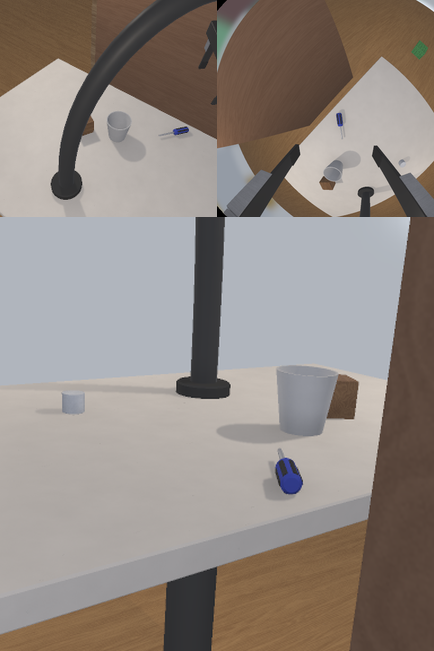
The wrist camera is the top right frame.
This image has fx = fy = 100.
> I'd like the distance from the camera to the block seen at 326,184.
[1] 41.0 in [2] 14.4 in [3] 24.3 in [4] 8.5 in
2
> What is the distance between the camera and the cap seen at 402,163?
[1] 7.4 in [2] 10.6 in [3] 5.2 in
2
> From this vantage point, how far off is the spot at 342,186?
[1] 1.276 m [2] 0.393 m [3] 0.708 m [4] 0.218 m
2
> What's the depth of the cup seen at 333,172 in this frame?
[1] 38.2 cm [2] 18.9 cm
1
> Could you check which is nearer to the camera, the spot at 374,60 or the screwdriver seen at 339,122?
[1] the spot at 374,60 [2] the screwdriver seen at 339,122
2
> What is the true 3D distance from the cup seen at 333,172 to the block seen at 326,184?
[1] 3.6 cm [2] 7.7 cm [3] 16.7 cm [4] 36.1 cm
2
